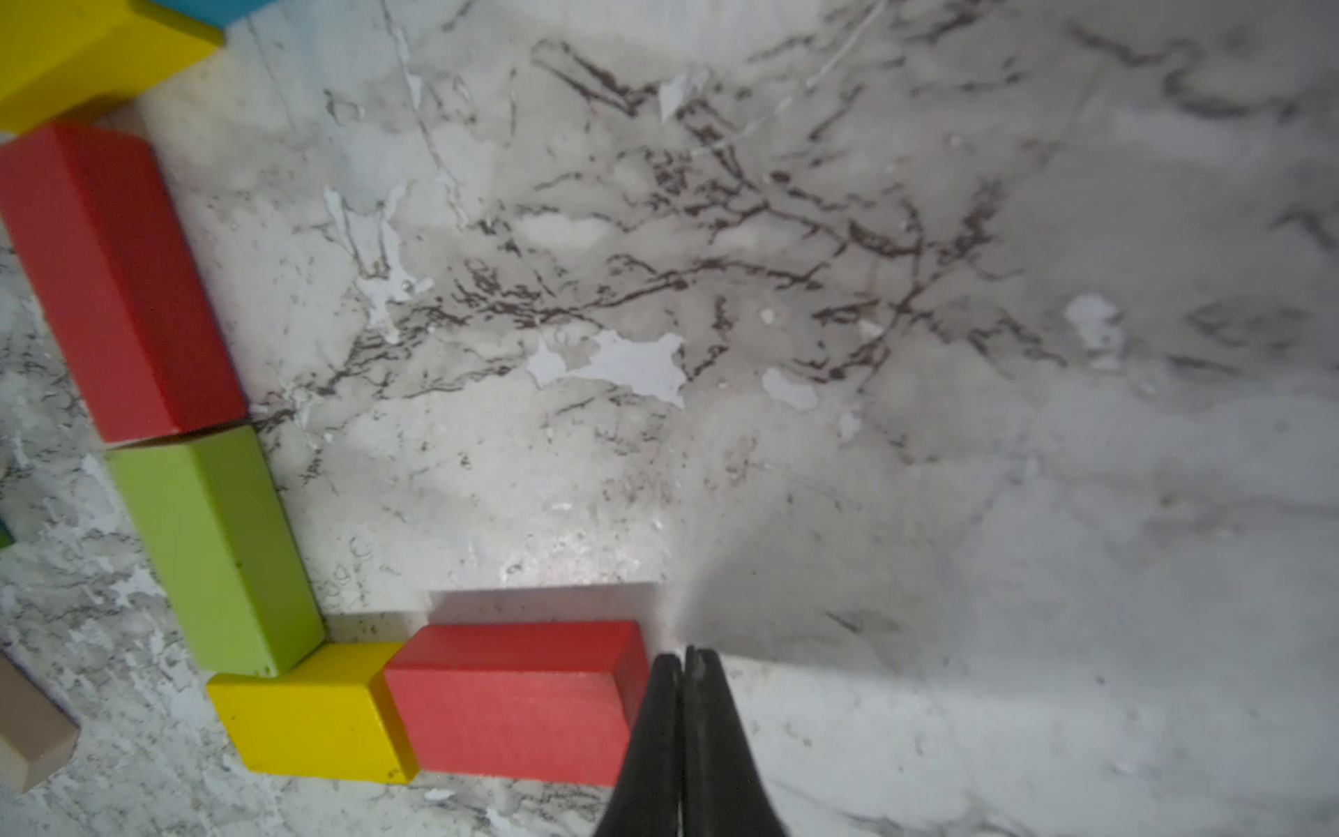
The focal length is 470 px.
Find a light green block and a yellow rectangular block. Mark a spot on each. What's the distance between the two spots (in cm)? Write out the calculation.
Light green block: pixel (210, 552), depth ≈ 11.3 cm
Yellow rectangular block: pixel (304, 713), depth ≈ 12.2 cm
Offset in the image plane ≈ 4.5 cm
Depth offset = 12.2 − 11.3 = 0.9 cm
Total distance = √(offset in the image plane² + depth offset²) = √(4.5² + 0.9²) = 4.6 cm
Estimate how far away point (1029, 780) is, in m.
0.095
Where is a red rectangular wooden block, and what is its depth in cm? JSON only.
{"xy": [515, 699], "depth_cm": 10.4}
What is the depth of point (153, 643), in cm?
15.8
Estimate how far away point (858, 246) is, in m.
0.077
